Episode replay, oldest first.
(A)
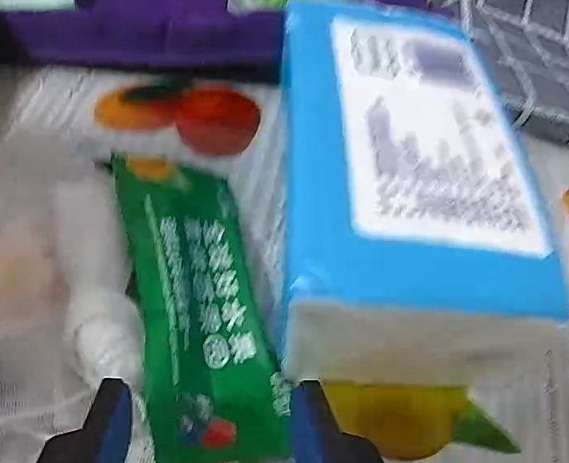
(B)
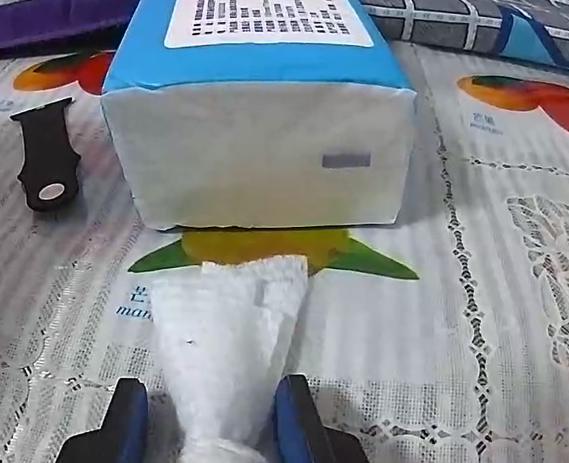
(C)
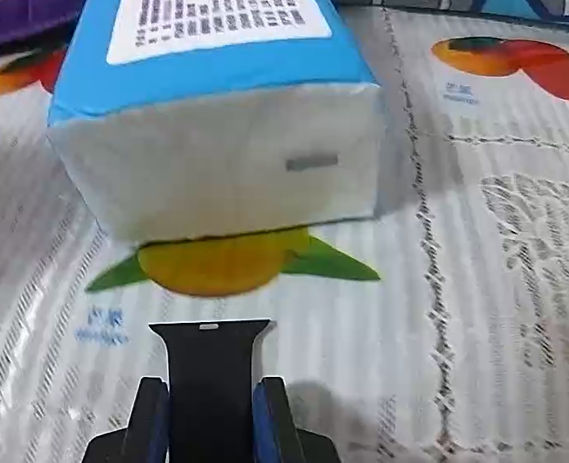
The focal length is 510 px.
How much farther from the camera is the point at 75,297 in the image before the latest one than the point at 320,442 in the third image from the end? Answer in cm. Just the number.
5.7
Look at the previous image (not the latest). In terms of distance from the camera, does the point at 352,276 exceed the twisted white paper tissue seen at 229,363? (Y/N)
Y
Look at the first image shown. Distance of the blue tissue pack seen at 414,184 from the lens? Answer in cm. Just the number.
14.7
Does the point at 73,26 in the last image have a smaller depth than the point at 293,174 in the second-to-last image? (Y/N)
N
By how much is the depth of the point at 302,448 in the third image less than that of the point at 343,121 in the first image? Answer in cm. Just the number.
6.9
